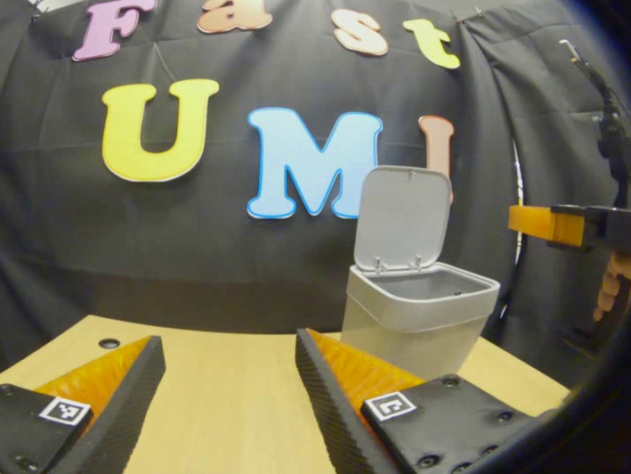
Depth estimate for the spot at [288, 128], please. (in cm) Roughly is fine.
69 cm
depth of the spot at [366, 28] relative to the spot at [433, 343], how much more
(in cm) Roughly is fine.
35 cm
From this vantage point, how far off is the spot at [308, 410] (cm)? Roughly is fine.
44 cm
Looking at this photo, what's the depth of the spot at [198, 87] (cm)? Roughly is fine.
61 cm
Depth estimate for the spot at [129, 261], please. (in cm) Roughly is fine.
63 cm
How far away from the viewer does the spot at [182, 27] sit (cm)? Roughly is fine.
55 cm
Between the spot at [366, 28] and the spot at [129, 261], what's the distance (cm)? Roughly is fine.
111 cm
